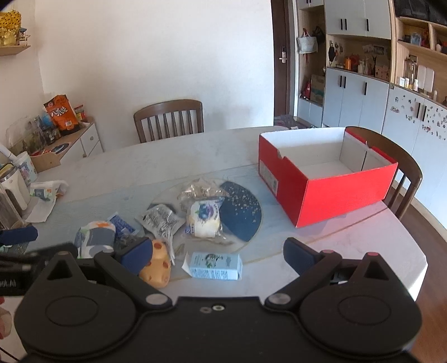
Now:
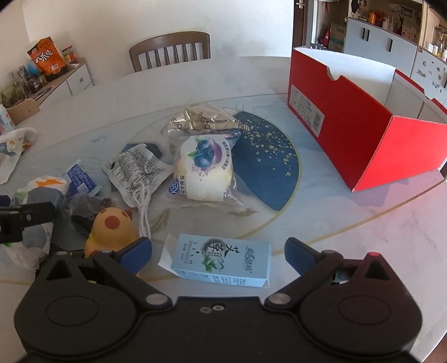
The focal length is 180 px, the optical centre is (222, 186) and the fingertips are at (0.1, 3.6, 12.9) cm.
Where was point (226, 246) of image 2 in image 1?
[217, 256]
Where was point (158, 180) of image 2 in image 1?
[176, 227]
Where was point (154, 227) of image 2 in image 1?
[176, 253]
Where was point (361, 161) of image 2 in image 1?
[297, 210]
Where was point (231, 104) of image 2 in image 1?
[219, 175]
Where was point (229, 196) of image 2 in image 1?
[218, 234]
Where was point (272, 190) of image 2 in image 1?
[243, 230]
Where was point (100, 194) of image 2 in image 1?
[139, 234]
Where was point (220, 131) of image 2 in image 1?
[212, 198]
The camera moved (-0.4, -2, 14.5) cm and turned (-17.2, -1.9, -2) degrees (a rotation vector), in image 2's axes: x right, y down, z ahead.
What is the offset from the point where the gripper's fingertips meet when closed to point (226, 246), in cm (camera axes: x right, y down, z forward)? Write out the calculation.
Same point in image 1: (217, 256)
Lens distortion: too large to triangulate
Depth ≈ 12.9 cm
Right of the camera ≈ 0.3 cm
Down from the camera ≈ 4.5 cm
Offset = (right, down, depth) - fingertips = (0.3, 4.5, 12.9) - (0.1, 3.6, 12.9) = (0.2, 0.9, 0.0) cm
Would the fingertips close on that exact spot? yes
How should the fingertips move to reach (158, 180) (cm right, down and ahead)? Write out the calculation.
Same point in image 1: (176, 227)
Lens distortion: small
With the camera's turn undone = (176, 227) rotated by (17.2, 1.9, 2) degrees = (183, 171)
Disparity in x = 183 - 158 = 25 px
Pixels from centre = 183 - 222 = -39 px
Depth = (focal length × move right - pixels from centre × move ahead) / disparity = (180 × (-0.4) - (-39) × 14.5) / 25 = (-72 - (-565.5)) / 25 = 493.5 / 25 = 19.7 cm
Right of the camera ≈ -7.3 cm
Down from the camera ≈ -0.6 cm
Offset = (right, down, depth) - fingertips = (-7.3, -0.6, 19.7) - (0.1, 3.6, 12.9) = (-7.4, -4.2, 6.8) cm
Would the fingertips close on that exact spot? no
